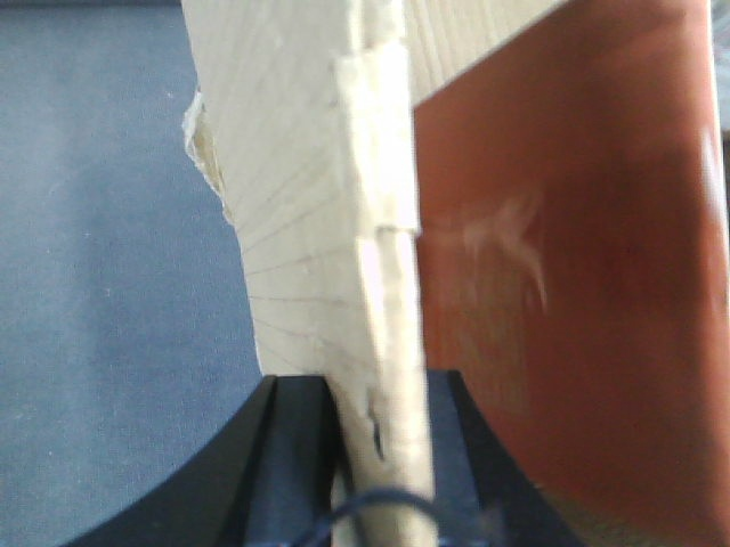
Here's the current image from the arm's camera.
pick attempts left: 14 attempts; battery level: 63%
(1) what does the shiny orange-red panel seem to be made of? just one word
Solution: plastic
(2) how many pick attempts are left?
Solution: there are 14 pick attempts left.
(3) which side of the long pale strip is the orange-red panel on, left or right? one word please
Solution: right
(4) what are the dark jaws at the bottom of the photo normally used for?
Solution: they're normally used for gripping and holding things.
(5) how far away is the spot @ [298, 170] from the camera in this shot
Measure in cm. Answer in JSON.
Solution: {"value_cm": 10.3}
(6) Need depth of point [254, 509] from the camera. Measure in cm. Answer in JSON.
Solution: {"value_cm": 7.4}
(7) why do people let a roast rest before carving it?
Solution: resting helps the meat hold on to its juices when it's cut.
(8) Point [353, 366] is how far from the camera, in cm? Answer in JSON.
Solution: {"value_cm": 8.6}
